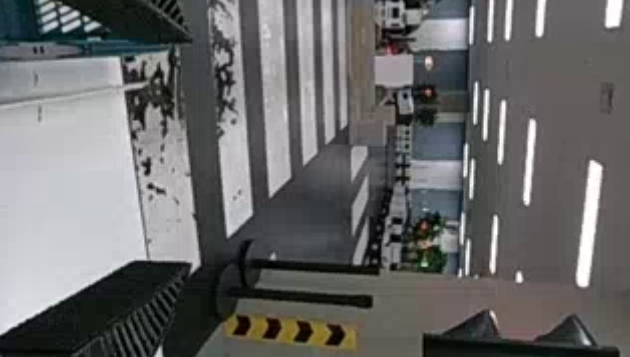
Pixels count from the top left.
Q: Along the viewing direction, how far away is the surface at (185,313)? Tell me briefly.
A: It's 2.29 m away.
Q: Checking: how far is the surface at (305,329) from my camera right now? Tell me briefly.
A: I'd say 2.57 m.
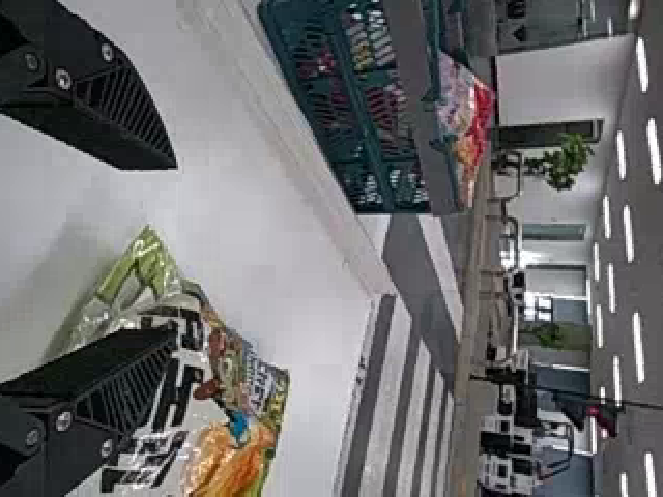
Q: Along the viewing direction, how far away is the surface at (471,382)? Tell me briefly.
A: It's 6.40 m away.
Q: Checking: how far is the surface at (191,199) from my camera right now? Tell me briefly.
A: I'd say 0.36 m.
